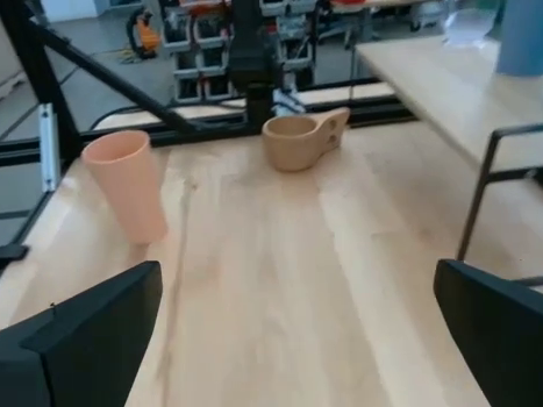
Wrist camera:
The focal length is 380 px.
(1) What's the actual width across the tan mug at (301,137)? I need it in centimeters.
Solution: 8.3 cm.
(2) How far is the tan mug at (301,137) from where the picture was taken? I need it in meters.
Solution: 0.556 m.
